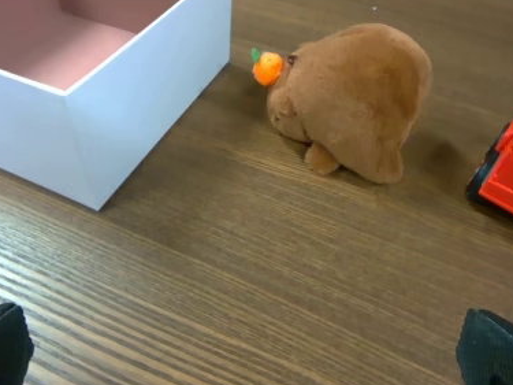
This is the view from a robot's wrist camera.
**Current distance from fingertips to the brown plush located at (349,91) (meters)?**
0.201

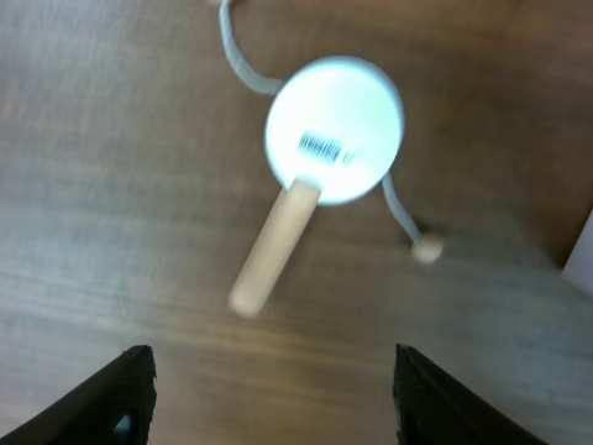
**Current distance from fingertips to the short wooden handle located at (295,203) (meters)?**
0.069

